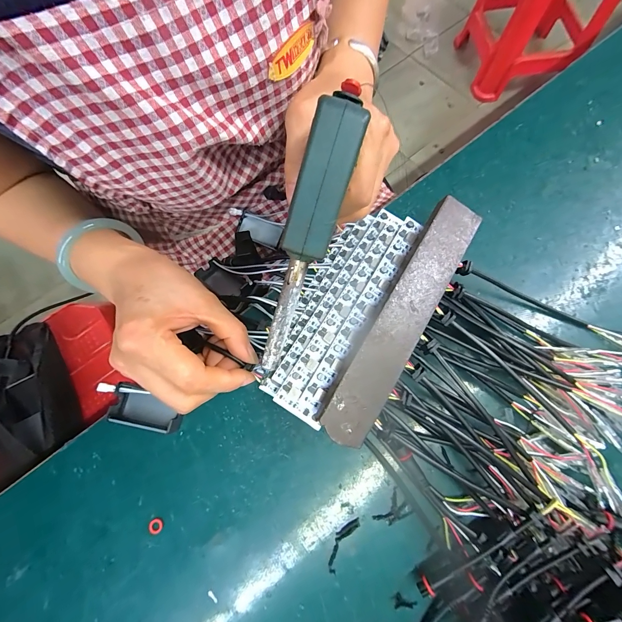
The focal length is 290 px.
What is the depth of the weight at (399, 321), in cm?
21.6
